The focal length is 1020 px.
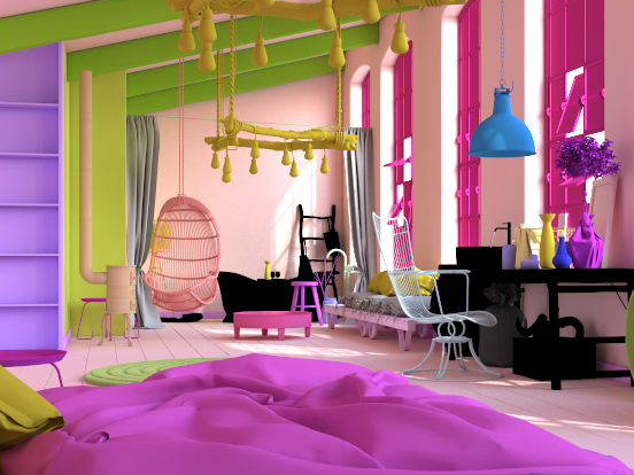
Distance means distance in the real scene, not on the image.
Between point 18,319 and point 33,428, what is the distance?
7.17 metres

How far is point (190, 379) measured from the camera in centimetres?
357

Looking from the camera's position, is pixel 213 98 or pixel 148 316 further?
pixel 213 98

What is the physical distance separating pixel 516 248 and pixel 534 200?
1082mm

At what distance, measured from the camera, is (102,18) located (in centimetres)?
914

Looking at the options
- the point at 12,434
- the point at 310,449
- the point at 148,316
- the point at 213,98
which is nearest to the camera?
the point at 310,449

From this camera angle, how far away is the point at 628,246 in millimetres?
7077

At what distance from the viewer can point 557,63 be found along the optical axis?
346 inches

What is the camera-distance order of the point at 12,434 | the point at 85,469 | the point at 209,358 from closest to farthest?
the point at 85,469
the point at 12,434
the point at 209,358

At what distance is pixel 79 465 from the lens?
96.1 inches

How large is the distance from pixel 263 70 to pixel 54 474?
1348 centimetres

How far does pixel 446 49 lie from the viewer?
1126 centimetres

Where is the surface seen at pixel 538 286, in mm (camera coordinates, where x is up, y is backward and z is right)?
(-418, -8612, 1895)

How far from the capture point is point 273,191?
15.7 metres

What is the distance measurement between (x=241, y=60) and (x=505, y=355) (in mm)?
6728

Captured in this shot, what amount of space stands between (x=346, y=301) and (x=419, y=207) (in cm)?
150

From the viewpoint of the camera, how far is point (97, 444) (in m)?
2.49

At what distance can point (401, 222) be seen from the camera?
13.8 m

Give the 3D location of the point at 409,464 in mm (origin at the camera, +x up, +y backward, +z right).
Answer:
(-611, -2720, 249)

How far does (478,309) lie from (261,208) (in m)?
7.18

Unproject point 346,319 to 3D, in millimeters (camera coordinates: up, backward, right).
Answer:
(-1119, -13855, 402)

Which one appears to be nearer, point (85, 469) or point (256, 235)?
point (85, 469)

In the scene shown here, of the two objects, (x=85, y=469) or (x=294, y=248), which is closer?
(x=85, y=469)
